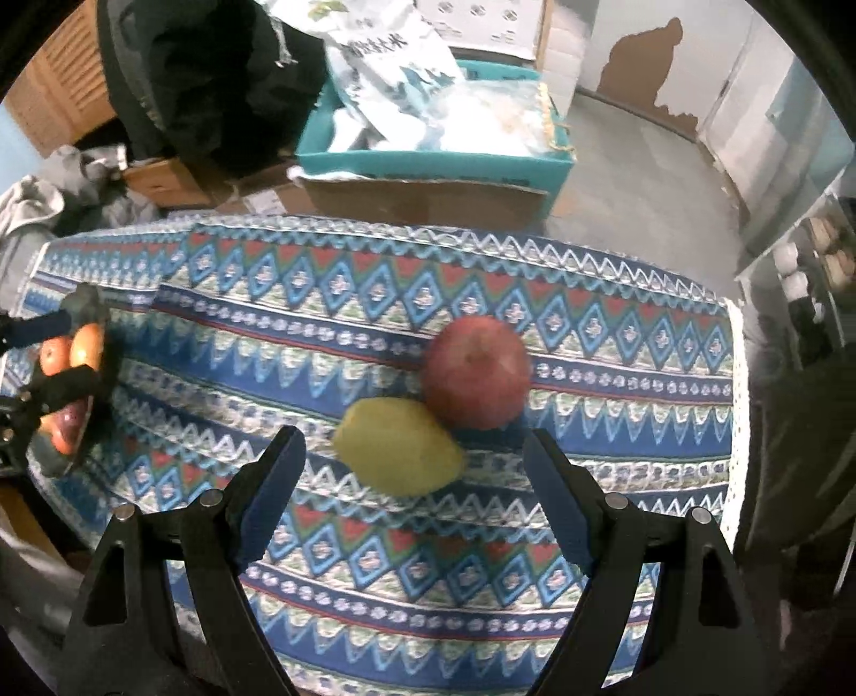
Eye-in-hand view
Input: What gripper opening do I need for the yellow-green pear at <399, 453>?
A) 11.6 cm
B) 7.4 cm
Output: B
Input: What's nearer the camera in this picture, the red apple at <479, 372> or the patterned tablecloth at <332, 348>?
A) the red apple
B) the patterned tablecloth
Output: A
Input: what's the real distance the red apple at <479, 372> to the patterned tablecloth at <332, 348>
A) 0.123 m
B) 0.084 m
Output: A
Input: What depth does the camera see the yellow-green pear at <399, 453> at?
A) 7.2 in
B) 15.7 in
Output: A
